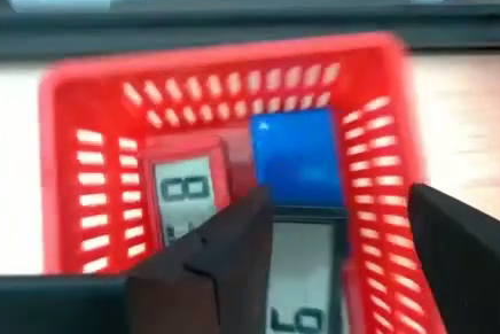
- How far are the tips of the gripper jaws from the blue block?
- About 40 mm
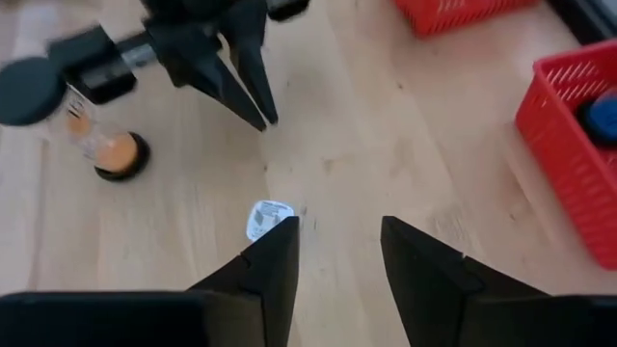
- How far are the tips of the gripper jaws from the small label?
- About 103 mm
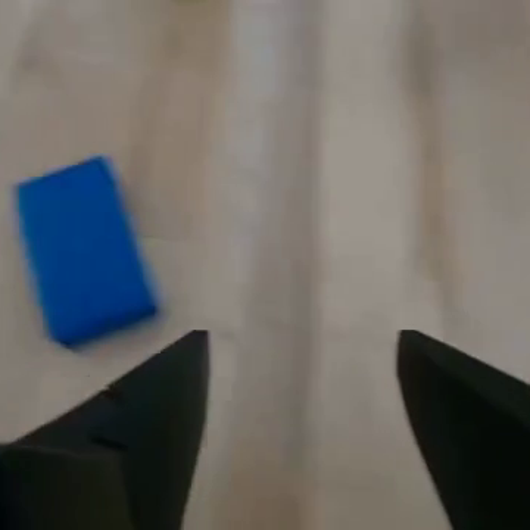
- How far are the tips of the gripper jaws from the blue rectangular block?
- About 83 mm
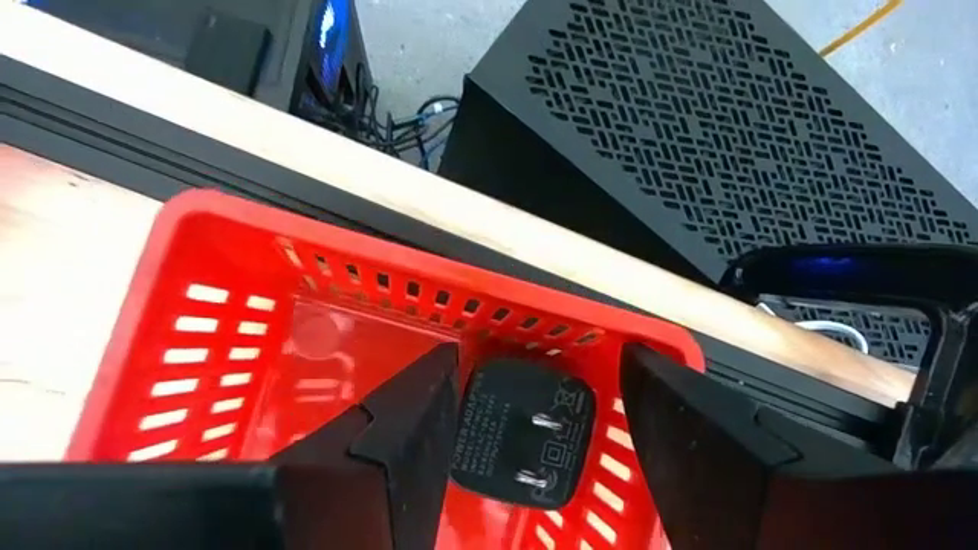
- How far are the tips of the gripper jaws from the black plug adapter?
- About 19 mm
